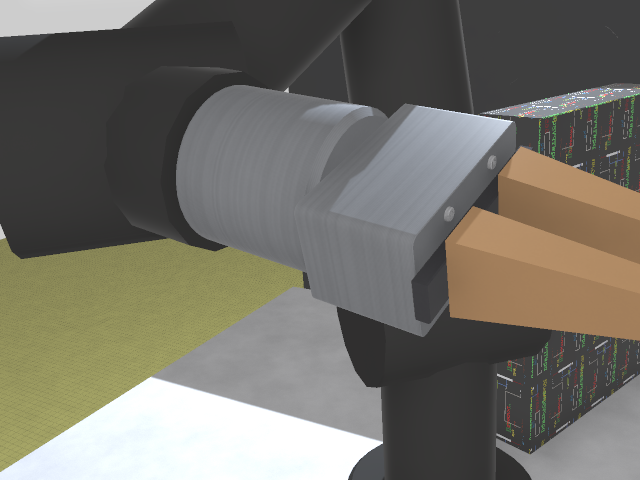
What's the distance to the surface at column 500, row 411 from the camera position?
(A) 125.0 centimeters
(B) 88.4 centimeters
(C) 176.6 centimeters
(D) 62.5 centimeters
D
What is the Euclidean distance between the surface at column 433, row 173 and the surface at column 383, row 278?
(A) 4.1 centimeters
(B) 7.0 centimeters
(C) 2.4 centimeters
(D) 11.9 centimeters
A
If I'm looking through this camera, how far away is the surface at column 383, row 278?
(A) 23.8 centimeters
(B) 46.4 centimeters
A
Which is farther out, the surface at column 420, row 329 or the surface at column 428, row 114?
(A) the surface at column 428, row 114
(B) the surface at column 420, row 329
A
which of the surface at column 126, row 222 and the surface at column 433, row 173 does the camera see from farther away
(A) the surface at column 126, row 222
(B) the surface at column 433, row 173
A
